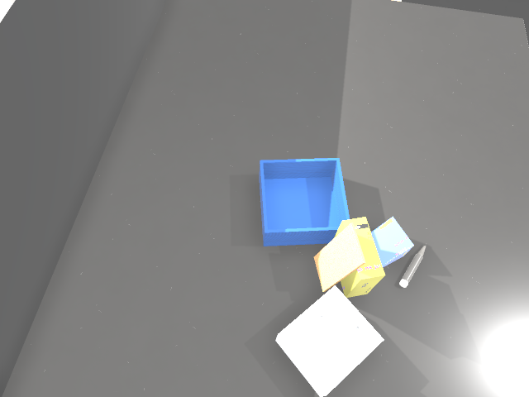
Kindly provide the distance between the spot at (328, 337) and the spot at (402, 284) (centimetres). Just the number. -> 20
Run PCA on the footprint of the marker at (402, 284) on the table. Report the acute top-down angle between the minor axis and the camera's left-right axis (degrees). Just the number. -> 32
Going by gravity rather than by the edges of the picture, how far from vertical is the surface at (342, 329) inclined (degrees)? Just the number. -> 90
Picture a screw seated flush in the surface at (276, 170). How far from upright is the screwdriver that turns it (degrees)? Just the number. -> 90
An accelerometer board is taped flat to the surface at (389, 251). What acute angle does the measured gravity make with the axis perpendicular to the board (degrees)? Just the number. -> 39
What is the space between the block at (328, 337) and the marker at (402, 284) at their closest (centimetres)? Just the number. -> 11
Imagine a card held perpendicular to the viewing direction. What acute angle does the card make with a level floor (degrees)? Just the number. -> 28
